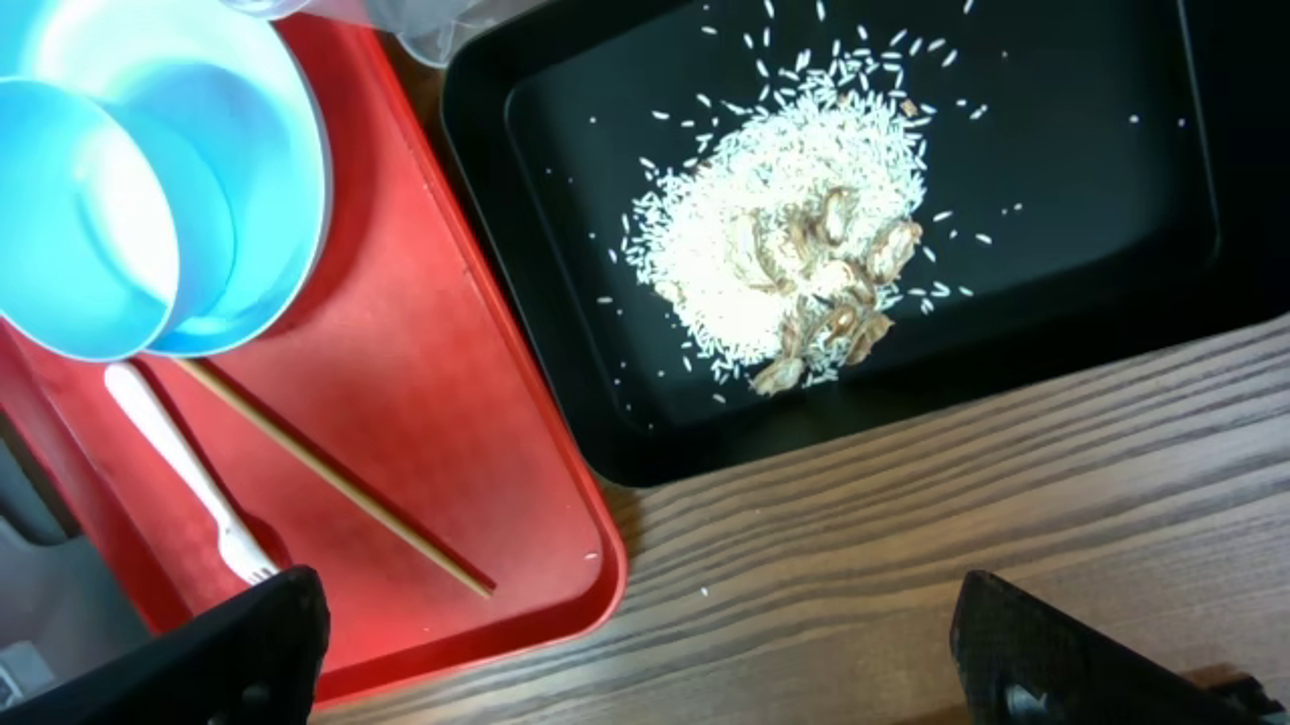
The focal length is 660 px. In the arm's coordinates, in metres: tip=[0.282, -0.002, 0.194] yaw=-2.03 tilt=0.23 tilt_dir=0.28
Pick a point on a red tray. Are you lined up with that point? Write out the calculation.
Red tray: at (392, 371)
Going straight down, the gripper lands at: (712, 322)
Error right in the picture ≈ -0.157 m
Error up in the picture ≈ -0.031 m
Picture right, in the arm's axes = (cos(yaw), sin(yaw)) = (cos(-2.03), sin(-2.03)) = (-0.443, -0.896)
Picture up, in the arm's axes = (-sin(yaw), cos(yaw)) = (0.896, -0.443)
Move = error right × picture right + error up × picture up = -0.157 × (-0.443, -0.896) + (-0.031) × (0.896, -0.443) = (0.042, 0.154) m
Goal = tip + move = (0.282, -0.002) + (0.042, 0.154) = (0.324, 0.152) m
Length of the move = √(0.042² + 0.154²) = 0.160 m
Lined up (within 0.02 m)? 0.160 ≥ 0.02, so no
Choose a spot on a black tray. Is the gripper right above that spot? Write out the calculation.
Black tray: at (1135, 262)
Going straight down, the gripper lands at: (712, 322)
Error right in the picture ≈ 0.163 m
Error up in the picture ≈ 0.031 m
Picture right, in the arm's axes = (cos(yaw), sin(yaw)) = (cos(-2.03), sin(-2.03)) = (-0.443, -0.896)
Picture up, in the arm's axes = (-sin(yaw), cos(yaw)) = (0.896, -0.443)
Move = error right × picture right + error up × picture up = 0.163 × (-0.443, -0.896) + 0.031 × (0.896, -0.443) = (-0.044, -0.160) m
Goal = tip + move = (0.282, -0.002) + (-0.044, -0.160) = (0.238, -0.162) m
Length of the move = √((-0.044)² + (-0.160)²) = 0.166 m
Lined up (within 0.02 m)? 0.166 ≥ 0.02, so no
